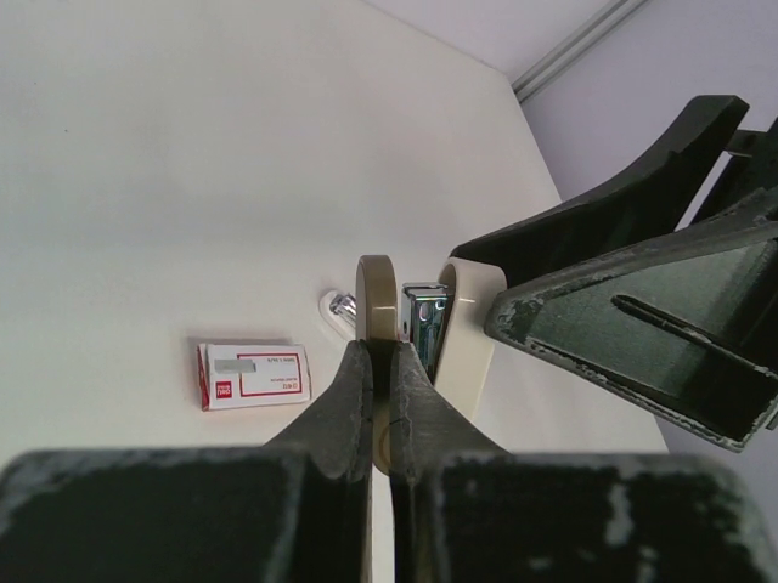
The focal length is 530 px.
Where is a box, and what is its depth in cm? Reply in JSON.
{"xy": [253, 375], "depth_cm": 32.1}
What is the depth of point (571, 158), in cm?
84.4
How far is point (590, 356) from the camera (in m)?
0.144
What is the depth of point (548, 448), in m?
0.509
